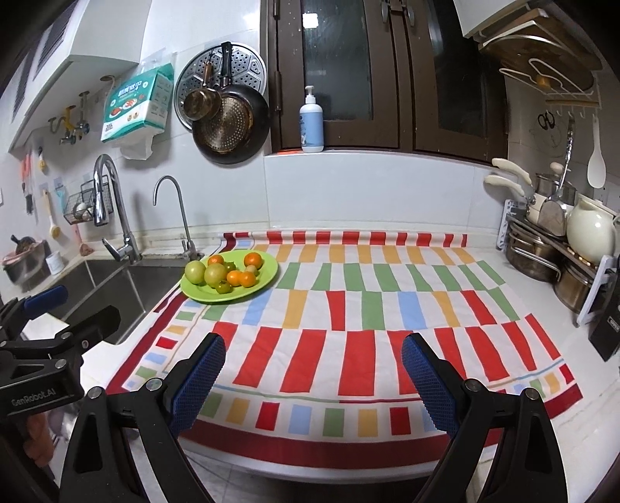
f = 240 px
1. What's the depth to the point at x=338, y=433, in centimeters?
I'd estimate 20.8 centimeters.
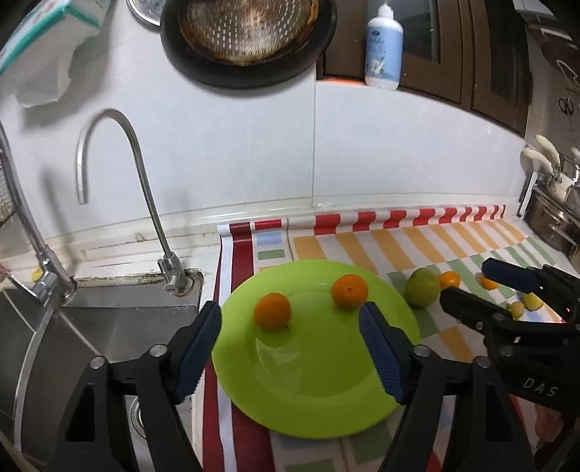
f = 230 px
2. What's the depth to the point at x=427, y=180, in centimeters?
I'd estimate 39.1 centimeters.
